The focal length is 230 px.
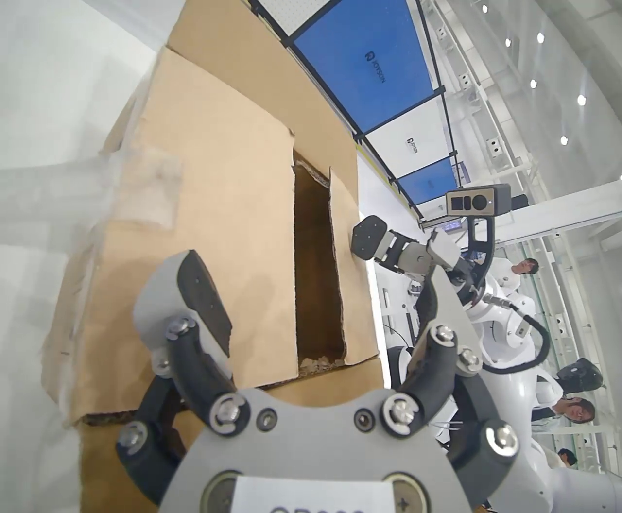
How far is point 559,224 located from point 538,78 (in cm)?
320.7

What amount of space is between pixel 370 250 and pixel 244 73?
23.7cm

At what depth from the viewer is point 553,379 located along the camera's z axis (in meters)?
1.349

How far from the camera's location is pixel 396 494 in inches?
1.81

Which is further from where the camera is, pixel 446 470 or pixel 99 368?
pixel 99 368

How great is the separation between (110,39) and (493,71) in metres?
7.374

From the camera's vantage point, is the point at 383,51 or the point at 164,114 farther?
the point at 383,51

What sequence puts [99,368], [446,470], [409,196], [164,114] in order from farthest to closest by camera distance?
[409,196]
[164,114]
[99,368]
[446,470]

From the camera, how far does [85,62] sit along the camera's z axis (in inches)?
9.70

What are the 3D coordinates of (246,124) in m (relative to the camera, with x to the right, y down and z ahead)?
(-0.062, -0.119, 0.205)

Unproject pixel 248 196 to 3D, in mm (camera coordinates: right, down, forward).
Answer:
(-55, -50, 190)

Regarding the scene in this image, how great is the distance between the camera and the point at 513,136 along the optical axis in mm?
5049

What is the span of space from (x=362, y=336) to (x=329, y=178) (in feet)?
0.698

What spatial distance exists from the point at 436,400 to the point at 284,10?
2.630 meters

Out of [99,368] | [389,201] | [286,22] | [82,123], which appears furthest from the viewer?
[389,201]

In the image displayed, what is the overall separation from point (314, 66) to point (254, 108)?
8.571 feet

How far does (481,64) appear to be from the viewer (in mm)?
4700

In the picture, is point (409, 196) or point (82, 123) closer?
point (82, 123)

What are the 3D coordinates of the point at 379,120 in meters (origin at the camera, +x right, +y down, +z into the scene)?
(0.801, -1.735, 2.895)

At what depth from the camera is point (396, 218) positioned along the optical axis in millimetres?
4007

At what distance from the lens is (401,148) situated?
3.387 m

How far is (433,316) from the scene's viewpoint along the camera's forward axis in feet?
0.301

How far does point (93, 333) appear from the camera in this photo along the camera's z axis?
94mm
